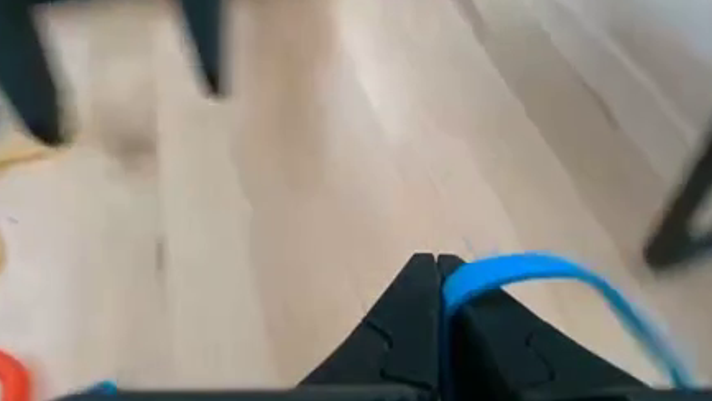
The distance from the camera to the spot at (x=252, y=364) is 0.26 meters.
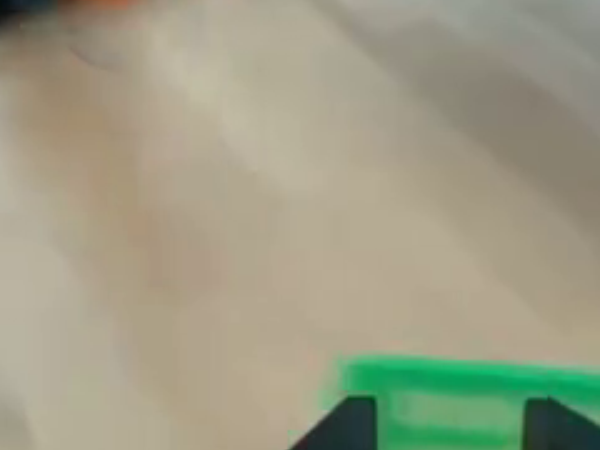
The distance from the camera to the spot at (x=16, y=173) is 0.41 meters.
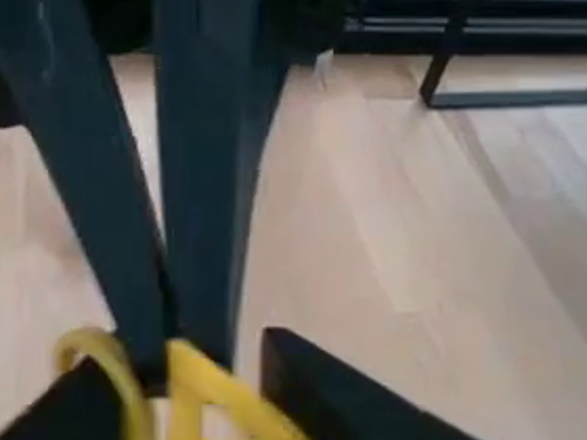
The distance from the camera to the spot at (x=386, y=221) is 0.42 meters.
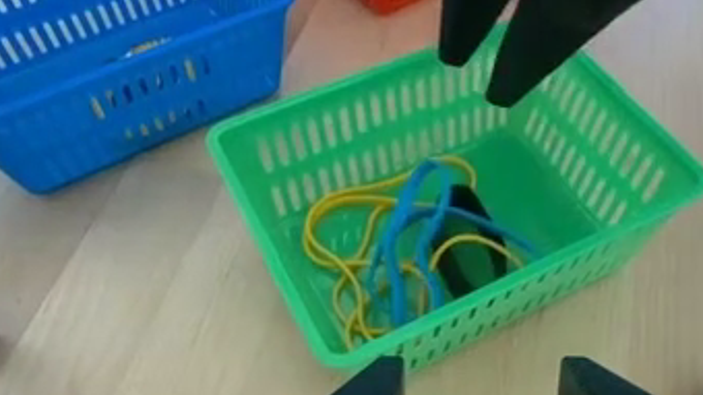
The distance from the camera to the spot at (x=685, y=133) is 0.32 meters.
